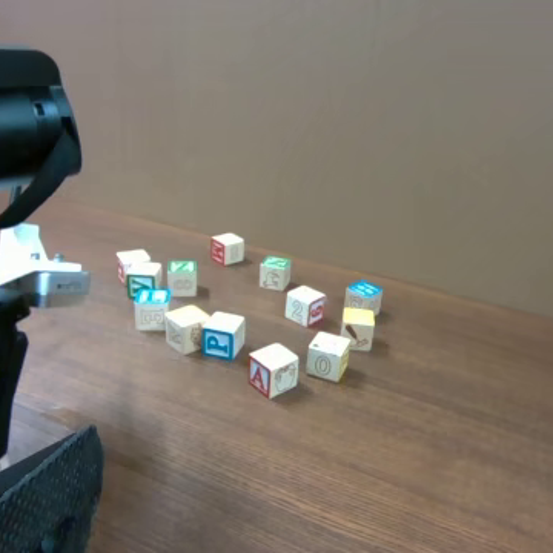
Suppose the cream cube at (x=329, y=346) is moved to where the blue-edged cube at (x=152, y=300) now sits. Which way does it go in the image, right or left? left
Copying the photo's arrangement of the cream cube at (x=329, y=346) and the blue-edged cube at (x=152, y=300) onto a shelf, which side would the blue-edged cube at (x=152, y=300) occupy, left or right? left
